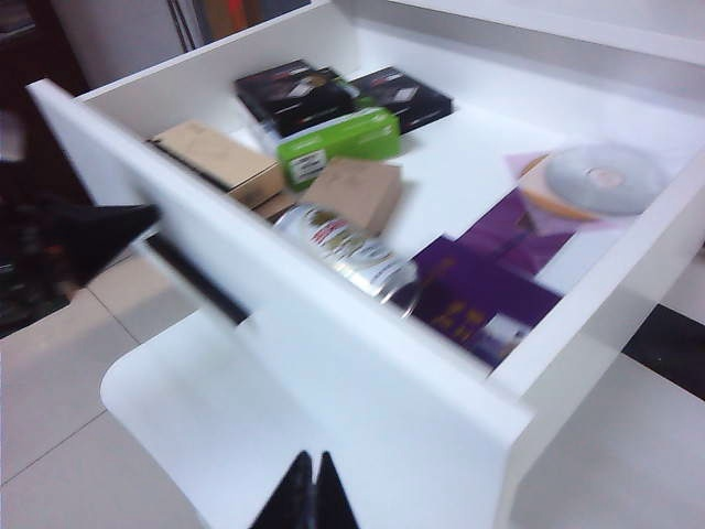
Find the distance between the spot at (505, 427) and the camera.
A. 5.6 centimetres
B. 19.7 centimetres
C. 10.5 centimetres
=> B. 19.7 centimetres
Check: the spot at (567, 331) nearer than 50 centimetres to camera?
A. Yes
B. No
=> A. Yes
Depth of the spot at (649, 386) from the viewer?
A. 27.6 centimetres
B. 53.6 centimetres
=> B. 53.6 centimetres
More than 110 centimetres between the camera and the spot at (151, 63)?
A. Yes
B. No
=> A. Yes
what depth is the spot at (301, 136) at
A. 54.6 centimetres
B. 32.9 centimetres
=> A. 54.6 centimetres
